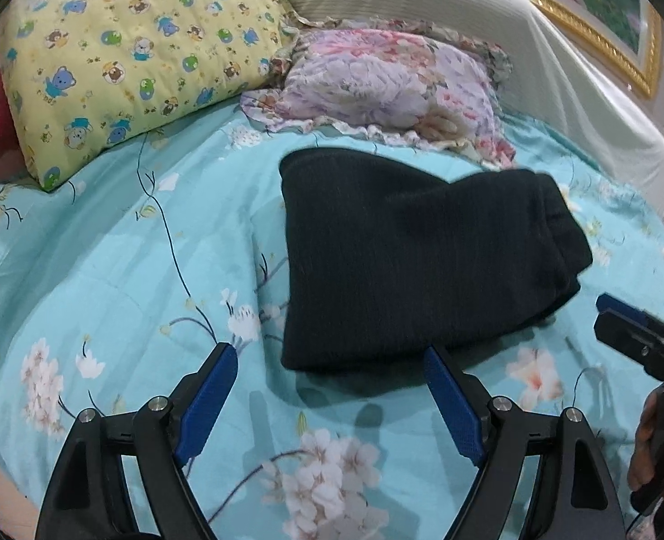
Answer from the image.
### closer to camera: the floral pillow at (x=389, y=84) or the surface at (x=135, y=294)? Reply in plain English.
Of the surface at (x=135, y=294) and the floral pillow at (x=389, y=84), the one nearer the lens is the surface at (x=135, y=294).

### Which one is closer up, the turquoise floral bed cover at (x=110, y=283) or the surface at (x=267, y=67)? Reply in plain English.
Checking the turquoise floral bed cover at (x=110, y=283) against the surface at (x=267, y=67), the one with less depth is the turquoise floral bed cover at (x=110, y=283).

### depth from camera for the surface at (x=257, y=254)
No need to be exact. Reply in plain English.
Seen from the camera, the surface at (x=257, y=254) lies at a depth of 8 inches.

### depth from camera for the surface at (x=204, y=323)
No need to be exact. Reply in plain English.
The surface at (x=204, y=323) sits 6 inches from the camera.

### State how much farther from the camera the surface at (x=281, y=242) is than the surface at (x=332, y=307). No need to be exact. Reply in plain English.
The distance from the camera to the surface at (x=281, y=242) minus the distance to the surface at (x=332, y=307) comes out to 4 inches.

### Please report the distance between the lens and the surface at (x=451, y=92). No need to be exact. Reply in plain English.
The depth of the surface at (x=451, y=92) is 14 inches.

